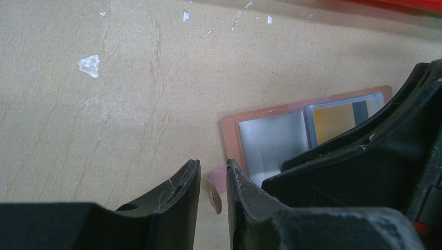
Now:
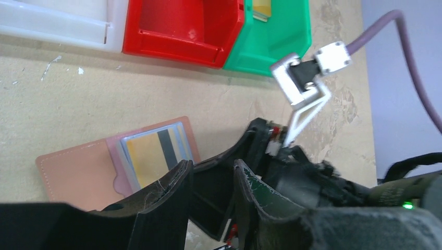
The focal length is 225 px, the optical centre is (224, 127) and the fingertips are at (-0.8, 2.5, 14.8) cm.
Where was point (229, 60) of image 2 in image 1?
out of view
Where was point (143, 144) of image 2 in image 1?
[332, 114]
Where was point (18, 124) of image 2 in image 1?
[208, 77]
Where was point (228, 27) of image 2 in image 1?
out of view
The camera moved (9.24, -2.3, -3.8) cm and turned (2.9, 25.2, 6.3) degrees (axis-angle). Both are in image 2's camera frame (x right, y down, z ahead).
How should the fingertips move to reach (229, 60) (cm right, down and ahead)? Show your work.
Same point in image 1: out of view, so can't triangulate
Estimated depth ~ 28.2 cm
Right of the camera = (x - centre x) * depth / focal length = (229 - 224) * 28.2 / 225 = 0.6 cm
Down from the camera = (y - centre y) * depth / focal length = (60 - 127) * 28.2 / 225 = -8.4 cm
From the fingertips = (right, down, depth) - fingertips = (0.6, -8.4, 28.2) - (-0.8, 2.5, 14.8) = (1.4, -10.9, 13.4) cm
Would closing now pinch that exact spot? no
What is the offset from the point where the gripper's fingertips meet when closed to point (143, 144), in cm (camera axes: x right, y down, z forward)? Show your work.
Same point in image 1: (332, 114)
Lens distortion: small
Corrected for the turn = (332, 114) rotated by (-2.9, -25.2, -6.3) degrees = (225, 121)
Parallax in x = 225 - 143 = 82 px
Pixels from centre = 225 - 224 = 1 px
Depth = (focal length * move right - pixels from centre * move ahead) / parallax = (225 * 9.24 - 1 * (-3.8)) / 82 = (2079 - (-3.8)) / 82 = 2082.8 / 82 = 25.4 cm
Right of the camera = (x - centre x) * depth / focal length = (143 - 224) * 25.4 / 225 = -9.1 cm
Down from the camera = (y - centre y) * depth / focal length = (144 - 127) * 25.4 / 225 = 1.9 cm
From the fingertips = (right, down, depth) - fingertips = (-9.1, 1.9, 25.4) - (-0.8, 2.5, 14.8) = (-8.3, -0.6, 10.6) cm
Would closing now pinch that exact spot? no
